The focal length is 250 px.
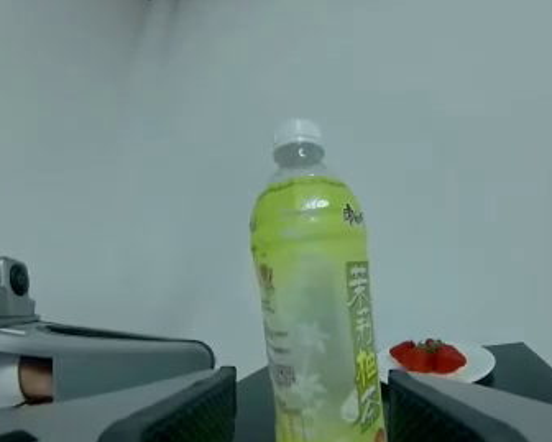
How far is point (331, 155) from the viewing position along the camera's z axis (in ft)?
1.612

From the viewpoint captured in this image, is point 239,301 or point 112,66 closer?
point 239,301

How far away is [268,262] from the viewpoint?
116 mm

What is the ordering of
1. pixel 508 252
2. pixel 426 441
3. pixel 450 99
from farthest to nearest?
pixel 450 99 → pixel 508 252 → pixel 426 441

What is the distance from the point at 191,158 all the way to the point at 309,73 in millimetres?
385

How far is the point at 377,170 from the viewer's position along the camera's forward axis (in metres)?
0.440

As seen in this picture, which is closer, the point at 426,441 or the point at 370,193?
the point at 426,441

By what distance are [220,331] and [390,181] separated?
49.8 cm

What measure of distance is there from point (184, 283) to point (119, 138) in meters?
0.627

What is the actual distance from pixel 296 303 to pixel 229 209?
1.677 ft

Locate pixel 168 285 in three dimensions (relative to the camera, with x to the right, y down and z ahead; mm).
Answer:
(-302, 172, 657)

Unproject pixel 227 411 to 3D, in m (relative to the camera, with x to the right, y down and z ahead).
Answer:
(-0.024, 0.084, 0.092)

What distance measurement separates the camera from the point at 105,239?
753 mm

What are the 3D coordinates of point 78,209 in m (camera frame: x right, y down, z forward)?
(-0.614, -0.049, 0.680)

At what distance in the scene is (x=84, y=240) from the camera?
68.0cm

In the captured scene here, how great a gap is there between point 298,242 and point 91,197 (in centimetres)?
86.6

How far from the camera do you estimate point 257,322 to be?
1.689 feet

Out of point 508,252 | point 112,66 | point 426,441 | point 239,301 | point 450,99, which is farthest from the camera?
point 112,66

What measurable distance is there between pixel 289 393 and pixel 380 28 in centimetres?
70.1

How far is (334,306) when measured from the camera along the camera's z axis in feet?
0.335

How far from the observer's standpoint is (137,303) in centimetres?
71.1

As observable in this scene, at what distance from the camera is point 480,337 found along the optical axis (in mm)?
300

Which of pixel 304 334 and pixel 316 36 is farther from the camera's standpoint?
pixel 316 36
